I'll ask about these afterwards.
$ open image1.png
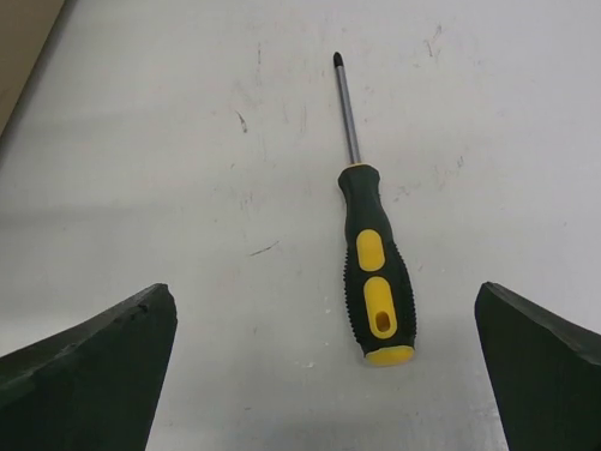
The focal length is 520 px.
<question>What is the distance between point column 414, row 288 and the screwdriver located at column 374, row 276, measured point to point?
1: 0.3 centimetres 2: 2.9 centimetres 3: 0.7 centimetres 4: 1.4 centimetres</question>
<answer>2</answer>
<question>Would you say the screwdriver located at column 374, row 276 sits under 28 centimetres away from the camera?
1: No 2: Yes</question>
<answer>2</answer>
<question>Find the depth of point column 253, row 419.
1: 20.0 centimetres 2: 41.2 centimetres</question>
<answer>1</answer>
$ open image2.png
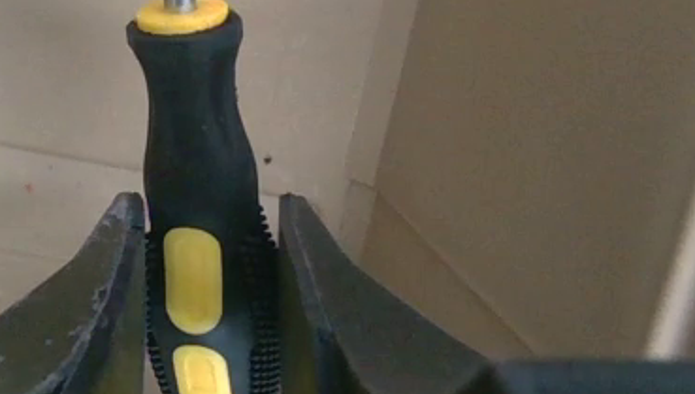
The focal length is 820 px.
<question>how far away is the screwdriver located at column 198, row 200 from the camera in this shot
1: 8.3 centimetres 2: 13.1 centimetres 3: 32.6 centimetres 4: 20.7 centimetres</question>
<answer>2</answer>
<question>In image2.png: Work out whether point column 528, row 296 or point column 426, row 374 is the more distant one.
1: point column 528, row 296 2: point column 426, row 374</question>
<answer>1</answer>
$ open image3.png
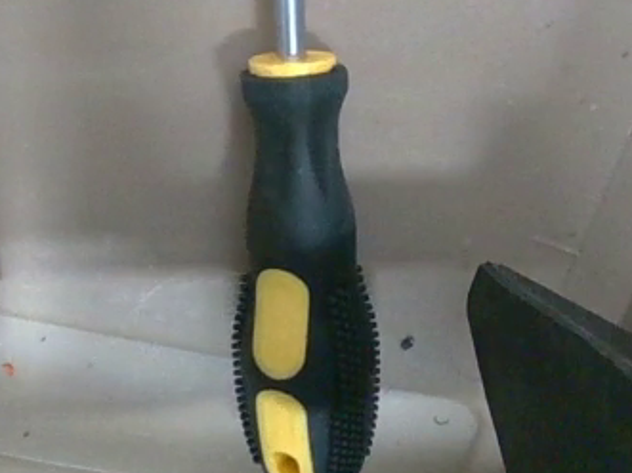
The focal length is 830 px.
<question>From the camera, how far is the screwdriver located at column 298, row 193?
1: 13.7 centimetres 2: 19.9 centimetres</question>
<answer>1</answer>
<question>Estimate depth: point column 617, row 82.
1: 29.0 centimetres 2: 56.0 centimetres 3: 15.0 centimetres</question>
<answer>3</answer>
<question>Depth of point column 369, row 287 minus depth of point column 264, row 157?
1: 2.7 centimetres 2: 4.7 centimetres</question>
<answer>1</answer>
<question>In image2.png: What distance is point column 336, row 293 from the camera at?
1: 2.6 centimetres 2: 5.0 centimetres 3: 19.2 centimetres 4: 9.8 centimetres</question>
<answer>4</answer>
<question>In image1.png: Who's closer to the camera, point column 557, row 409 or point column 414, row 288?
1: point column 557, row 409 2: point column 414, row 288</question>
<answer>1</answer>
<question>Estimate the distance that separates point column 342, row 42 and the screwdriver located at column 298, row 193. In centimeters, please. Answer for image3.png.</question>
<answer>2.8 centimetres</answer>
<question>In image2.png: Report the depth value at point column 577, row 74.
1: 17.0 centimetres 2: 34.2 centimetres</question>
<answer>1</answer>
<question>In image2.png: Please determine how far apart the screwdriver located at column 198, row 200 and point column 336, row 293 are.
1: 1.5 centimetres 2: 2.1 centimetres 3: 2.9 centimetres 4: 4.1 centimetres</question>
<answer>4</answer>
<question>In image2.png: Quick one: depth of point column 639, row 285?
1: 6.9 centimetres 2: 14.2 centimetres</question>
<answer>2</answer>
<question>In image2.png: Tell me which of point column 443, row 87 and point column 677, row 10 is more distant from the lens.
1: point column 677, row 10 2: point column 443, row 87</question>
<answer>2</answer>
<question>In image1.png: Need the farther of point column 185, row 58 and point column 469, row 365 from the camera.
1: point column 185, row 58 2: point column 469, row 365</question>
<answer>1</answer>
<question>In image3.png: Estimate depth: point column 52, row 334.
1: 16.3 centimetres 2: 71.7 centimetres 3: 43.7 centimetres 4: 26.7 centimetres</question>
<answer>1</answer>
